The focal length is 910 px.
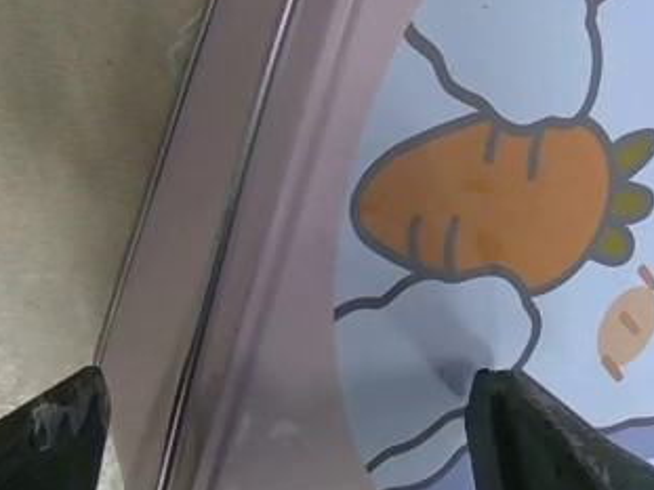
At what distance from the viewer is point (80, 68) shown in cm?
17.4

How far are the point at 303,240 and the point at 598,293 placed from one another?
5.9 centimetres

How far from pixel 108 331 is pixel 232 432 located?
6.3 cm

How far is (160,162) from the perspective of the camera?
18.6cm

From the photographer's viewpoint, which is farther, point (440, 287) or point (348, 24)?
point (440, 287)

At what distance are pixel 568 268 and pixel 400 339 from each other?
0.109 feet

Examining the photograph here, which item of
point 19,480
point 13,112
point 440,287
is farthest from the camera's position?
point 13,112

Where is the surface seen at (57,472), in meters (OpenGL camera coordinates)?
(-0.035, -0.030, -0.120)

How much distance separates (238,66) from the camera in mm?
147

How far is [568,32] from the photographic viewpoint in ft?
0.46

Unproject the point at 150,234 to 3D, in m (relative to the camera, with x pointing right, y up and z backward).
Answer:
(-0.036, 0.002, -0.184)

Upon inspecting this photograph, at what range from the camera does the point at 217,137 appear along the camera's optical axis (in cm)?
14.9

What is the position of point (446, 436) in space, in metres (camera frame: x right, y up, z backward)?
(0.021, -0.034, -0.161)

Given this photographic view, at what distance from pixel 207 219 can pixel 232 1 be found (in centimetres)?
4.6

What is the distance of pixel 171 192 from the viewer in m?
0.17

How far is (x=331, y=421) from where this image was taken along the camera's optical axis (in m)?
0.15

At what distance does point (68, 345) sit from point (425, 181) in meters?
0.10

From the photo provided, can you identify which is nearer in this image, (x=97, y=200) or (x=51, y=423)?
(x=51, y=423)

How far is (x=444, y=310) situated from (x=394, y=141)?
0.03m

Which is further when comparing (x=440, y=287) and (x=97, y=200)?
(x=97, y=200)

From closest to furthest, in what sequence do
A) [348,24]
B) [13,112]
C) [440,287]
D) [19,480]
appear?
[19,480]
[348,24]
[440,287]
[13,112]

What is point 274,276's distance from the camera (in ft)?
0.45

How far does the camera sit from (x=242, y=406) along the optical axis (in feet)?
0.47
